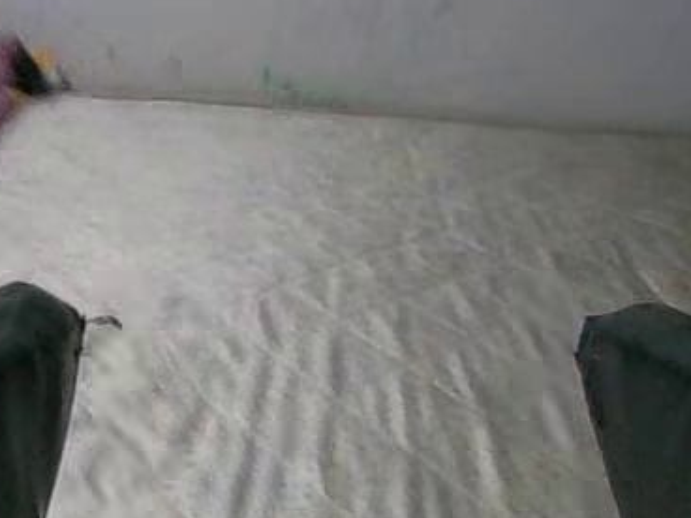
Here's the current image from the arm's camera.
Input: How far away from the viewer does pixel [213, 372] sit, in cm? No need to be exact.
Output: 73
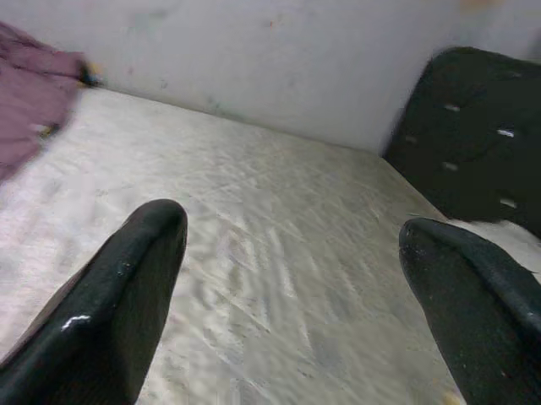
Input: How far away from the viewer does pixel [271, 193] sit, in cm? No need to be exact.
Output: 99
